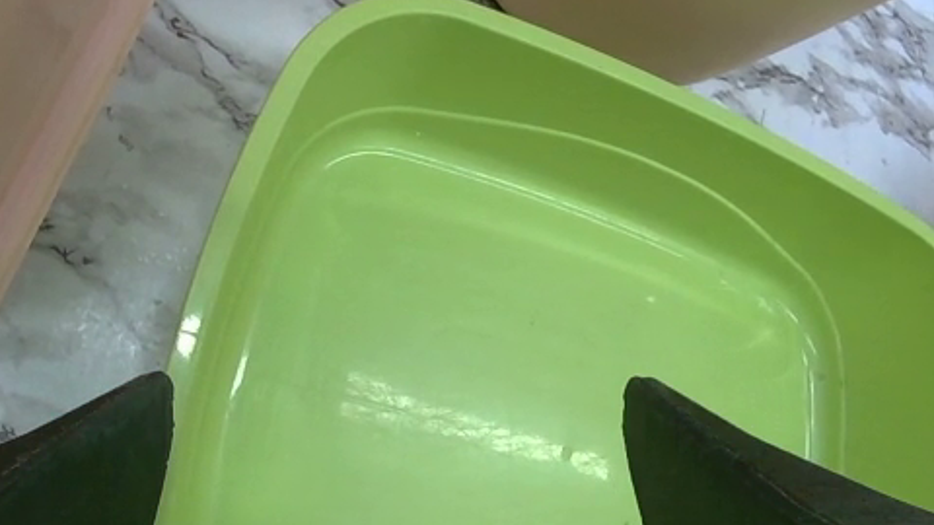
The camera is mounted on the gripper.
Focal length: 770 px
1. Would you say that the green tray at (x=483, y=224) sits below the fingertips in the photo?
no
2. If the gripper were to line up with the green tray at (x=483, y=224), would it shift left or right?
right
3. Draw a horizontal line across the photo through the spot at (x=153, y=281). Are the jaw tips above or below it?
below
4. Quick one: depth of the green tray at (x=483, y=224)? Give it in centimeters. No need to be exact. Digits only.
35
